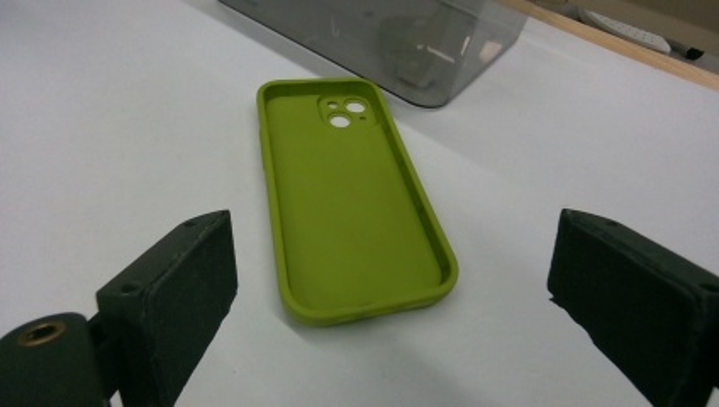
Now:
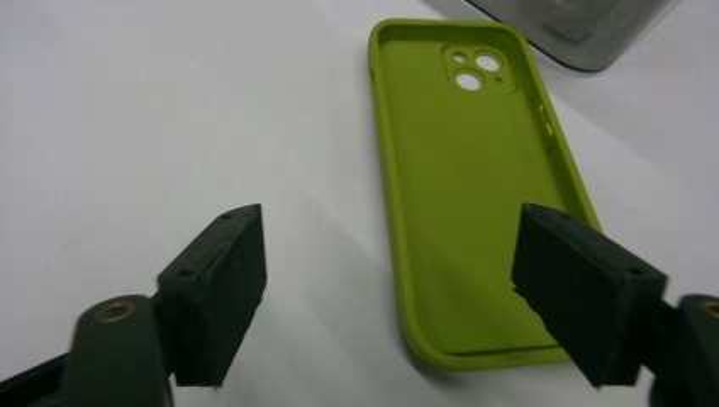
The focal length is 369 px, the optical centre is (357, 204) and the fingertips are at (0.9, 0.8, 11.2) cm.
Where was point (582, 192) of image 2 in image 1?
[422, 192]
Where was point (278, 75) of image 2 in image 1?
[184, 128]
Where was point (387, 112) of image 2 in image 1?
[269, 145]
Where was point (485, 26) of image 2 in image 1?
[351, 81]
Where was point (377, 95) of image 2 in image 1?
[262, 137]
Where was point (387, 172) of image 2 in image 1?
[269, 188]
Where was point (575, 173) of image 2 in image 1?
[416, 179]
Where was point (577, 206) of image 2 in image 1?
[419, 202]
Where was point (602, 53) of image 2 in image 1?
[442, 94]
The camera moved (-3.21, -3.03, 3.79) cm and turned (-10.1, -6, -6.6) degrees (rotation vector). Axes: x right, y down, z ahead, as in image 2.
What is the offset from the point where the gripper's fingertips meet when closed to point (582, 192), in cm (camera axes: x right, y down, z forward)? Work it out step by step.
Same point in image 1: (422, 192)
Lens distortion: small
Without the rotation = (422, 192) rotated by (10.1, 6, 6.6) degrees = (469, 135)
Disparity in x = 469 − 582 = -113 px
Pixels from centre = 469 − 357 = 112 px
Depth = (focal length × move right − pixels from centre × move ahead) ÷ disparity = (369 × (-3.21) − 112 × 3.79) ÷ (-113) = (-1184.49 − 424.48) ÷ (-113) = -1608.97 ÷ (-113) = 14.2 cm
Right of the camera = (x − centre x) × depth ÷ focal length = (582 − 357) × 14.2 ÷ 369 = 8.7 cm
Down from the camera = (y − centre y) × depth ÷ focal length = (192 − 204) × 14.2 ÷ 369 = -0.5 cm
Offset = (right, down, depth) − fingertips = (8.7, -0.5, 14.2) − (0.9, 0.8, 11.2) = (7.8, -1.3, 3.0) cm
Would closing now pinch that exact spot? no
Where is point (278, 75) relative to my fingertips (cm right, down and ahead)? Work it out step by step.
Same point in image 1: (184, 128)
Lens distortion: small
Without the rotation = (184, 128) rotated by (10.1, 6, 6.6) degrees = (234, 44)
Disparity in x = 234 − 278 = -44 px
Pixels from centre = 234 − 357 = -123 px
Depth = (focal length × move right − pixels from centre × move ahead) ÷ disparity = (369 × (-3.21) − (-123) × 3.79) ÷ (-44) = (-1184.49 − (-466.17)) ÷ (-44) = -718.32 ÷ (-44) = 16.3 cm
Right of the camera = (x − centre x) × depth ÷ focal length = (278 − 357) × 16.3 ÷ 369 = -3.5 cm
Down from the camera = (y − centre y) × depth ÷ focal length = (75 − 204) × 16.3 ÷ 369 = -5.7 cm
Offset = (right, down, depth) − fingertips = (-3.5, -5.7, 16.3) − (0.9, 0.8, 11.2) = (-4.4, -6.5, 5.1) cm
Would closing now pinch that exact spot? no
